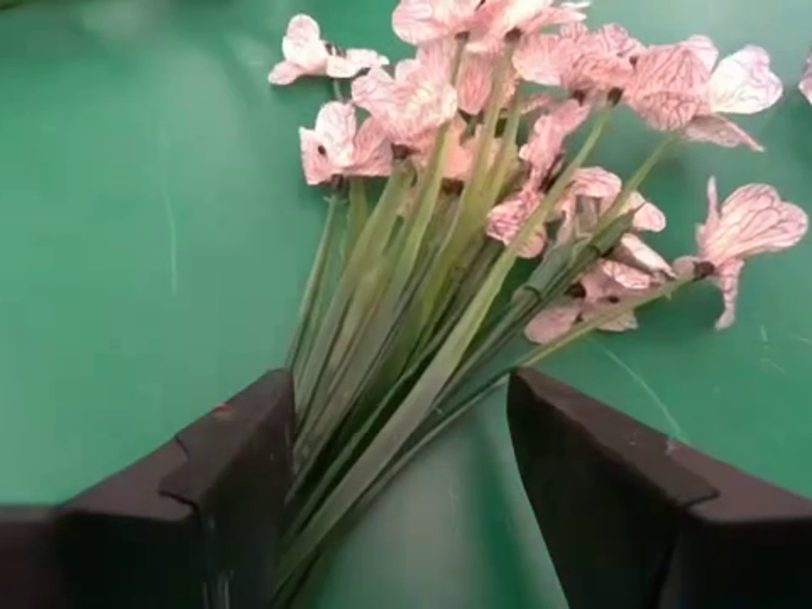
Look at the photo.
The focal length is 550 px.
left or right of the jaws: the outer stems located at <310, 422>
left
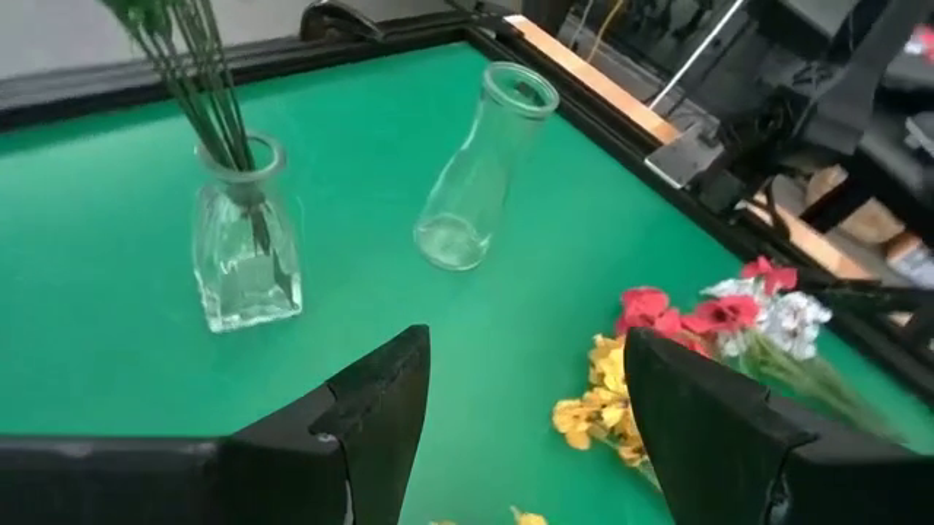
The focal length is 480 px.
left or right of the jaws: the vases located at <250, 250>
left
